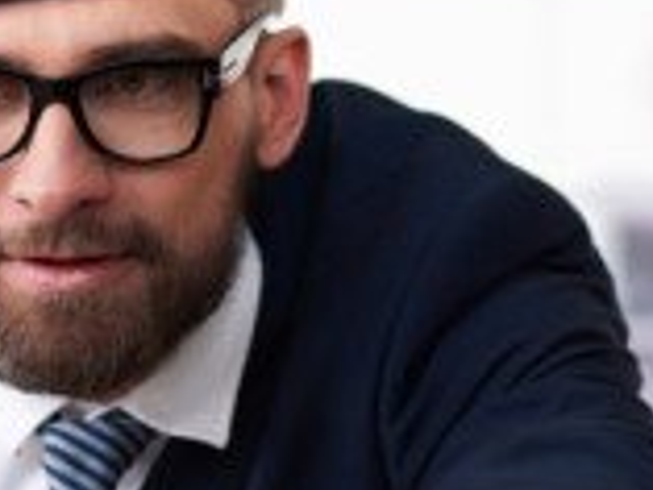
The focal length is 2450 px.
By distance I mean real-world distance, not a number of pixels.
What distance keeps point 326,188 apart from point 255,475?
284 mm

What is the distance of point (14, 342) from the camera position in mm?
2089

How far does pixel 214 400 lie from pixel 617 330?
1.12 ft

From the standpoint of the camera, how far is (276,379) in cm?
207

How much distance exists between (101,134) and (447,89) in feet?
8.70

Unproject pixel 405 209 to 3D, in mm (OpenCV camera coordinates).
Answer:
(67, -30, 2115)

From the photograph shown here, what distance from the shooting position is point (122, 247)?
214cm

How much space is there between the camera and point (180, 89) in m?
2.00

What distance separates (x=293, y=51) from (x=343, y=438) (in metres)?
0.36

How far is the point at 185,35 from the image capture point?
1952 mm

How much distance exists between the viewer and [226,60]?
6.59ft

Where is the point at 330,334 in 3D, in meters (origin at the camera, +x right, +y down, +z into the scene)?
(0.00, 0.08, 2.07)

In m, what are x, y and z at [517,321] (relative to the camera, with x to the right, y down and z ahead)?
(0.15, 0.06, 1.99)

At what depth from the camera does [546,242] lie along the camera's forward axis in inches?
81.8

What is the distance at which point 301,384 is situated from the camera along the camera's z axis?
6.76 ft

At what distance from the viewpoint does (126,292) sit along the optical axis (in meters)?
2.12
